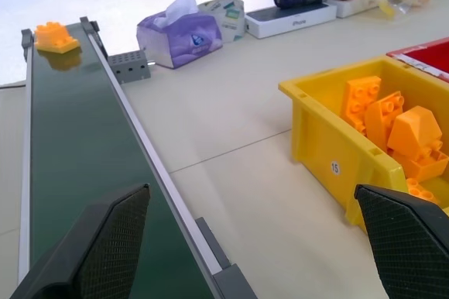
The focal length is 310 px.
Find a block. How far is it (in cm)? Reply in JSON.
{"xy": [54, 37], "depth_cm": 47.7}
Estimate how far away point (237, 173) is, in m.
0.318
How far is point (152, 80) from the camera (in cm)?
51.5
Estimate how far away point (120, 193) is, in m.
0.088
